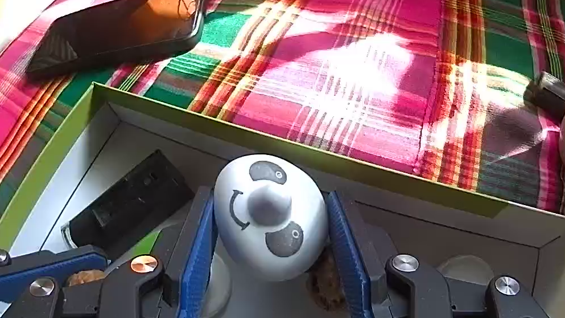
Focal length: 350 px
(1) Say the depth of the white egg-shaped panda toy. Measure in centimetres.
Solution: 10.1
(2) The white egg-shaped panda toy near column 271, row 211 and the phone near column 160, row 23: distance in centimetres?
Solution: 18.3
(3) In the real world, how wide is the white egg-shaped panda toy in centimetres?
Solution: 3.5
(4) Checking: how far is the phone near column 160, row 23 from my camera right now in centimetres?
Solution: 23.8
